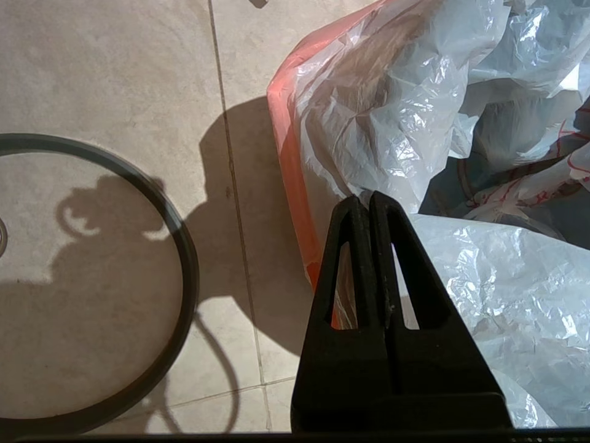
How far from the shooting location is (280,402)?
38.9 centimetres

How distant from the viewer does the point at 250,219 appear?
39.2 centimetres

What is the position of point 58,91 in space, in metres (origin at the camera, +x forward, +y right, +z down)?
(0.362, -0.201, -0.111)

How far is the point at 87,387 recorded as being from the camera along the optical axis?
1.203 feet

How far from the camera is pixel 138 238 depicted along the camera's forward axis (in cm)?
37.3

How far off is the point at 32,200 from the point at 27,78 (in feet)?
0.335

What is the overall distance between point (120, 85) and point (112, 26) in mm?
52

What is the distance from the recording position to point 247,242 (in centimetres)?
39.1

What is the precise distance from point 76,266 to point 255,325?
166 millimetres

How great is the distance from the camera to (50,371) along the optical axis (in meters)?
0.361

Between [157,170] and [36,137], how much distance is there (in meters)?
0.098

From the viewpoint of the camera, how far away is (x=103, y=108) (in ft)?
1.208

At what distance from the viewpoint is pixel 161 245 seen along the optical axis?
0.377 metres

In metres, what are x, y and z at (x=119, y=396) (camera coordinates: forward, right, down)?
(0.370, -0.155, 0.156)

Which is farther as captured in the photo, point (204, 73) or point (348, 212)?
point (204, 73)

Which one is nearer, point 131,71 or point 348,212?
point 348,212

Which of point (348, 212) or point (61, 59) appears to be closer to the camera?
point (348, 212)

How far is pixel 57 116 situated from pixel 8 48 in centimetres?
6.4

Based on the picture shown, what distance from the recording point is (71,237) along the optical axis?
1.192ft

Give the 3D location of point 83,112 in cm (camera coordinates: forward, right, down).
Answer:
(36.5, -18.2, -9.4)
